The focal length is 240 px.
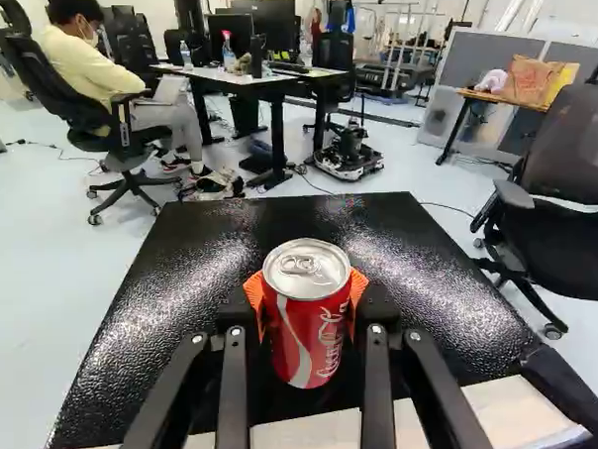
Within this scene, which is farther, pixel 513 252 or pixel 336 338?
pixel 513 252

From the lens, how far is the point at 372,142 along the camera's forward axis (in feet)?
10.250

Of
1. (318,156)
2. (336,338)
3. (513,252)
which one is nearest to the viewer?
(336,338)

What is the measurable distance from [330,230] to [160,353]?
0.259 m

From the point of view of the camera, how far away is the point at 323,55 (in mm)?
2369

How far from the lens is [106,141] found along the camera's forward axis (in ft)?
4.441

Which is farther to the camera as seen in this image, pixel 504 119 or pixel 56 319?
pixel 504 119

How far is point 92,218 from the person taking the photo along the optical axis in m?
1.592

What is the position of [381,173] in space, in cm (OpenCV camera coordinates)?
(83.8, -50.7, 237.3)

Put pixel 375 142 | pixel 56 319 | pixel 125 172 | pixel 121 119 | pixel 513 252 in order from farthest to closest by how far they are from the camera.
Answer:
pixel 375 142, pixel 125 172, pixel 121 119, pixel 56 319, pixel 513 252

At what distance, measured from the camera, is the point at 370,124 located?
379.3 centimetres

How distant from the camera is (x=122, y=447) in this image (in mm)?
75

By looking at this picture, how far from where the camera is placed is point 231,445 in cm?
7.5

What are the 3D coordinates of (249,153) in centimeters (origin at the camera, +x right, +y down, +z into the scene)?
(-56.0, -80.4, 272.8)

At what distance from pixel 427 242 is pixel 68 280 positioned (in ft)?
5.568

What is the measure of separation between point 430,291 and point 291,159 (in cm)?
245.1

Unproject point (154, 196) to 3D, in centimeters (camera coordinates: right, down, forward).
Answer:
(-112.5, -21.5, 189.2)

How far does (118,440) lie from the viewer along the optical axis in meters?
0.163

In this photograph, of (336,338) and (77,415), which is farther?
(77,415)

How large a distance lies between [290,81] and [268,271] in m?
1.862

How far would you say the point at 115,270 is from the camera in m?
1.318

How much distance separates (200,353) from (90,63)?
1.531m

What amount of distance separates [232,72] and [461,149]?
2.738 meters
